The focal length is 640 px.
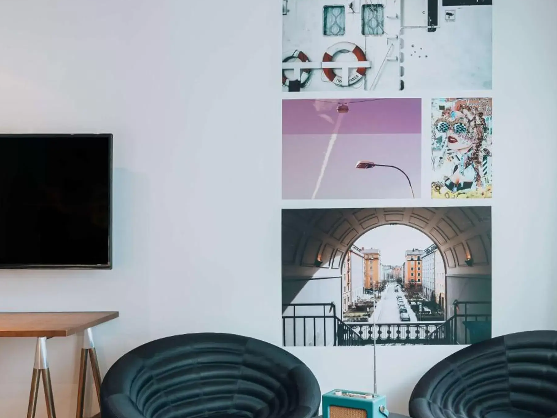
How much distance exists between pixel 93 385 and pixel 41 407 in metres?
0.32

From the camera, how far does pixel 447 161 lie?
3.65 m

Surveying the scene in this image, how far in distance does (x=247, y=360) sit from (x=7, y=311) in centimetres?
148

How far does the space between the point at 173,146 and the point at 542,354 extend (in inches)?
93.0

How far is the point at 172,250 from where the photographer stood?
381 cm

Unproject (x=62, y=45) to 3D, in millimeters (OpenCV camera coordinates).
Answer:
(-1253, -956, 3894)

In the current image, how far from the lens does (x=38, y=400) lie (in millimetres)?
3827

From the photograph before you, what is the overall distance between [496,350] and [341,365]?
0.90 m

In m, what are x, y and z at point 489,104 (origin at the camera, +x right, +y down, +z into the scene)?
(1.22, -0.61, 3.64)

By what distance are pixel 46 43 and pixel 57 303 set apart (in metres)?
1.52

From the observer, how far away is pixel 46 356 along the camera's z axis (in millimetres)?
3346

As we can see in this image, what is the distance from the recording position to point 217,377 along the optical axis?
344 cm

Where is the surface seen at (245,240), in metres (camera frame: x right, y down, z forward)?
(-0.19, 0.19, 3.77)

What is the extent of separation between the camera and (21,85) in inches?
154

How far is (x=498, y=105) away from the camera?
3.64 m

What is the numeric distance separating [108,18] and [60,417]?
2.35 m

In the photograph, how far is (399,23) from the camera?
3714 mm

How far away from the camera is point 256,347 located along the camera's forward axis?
11.5ft
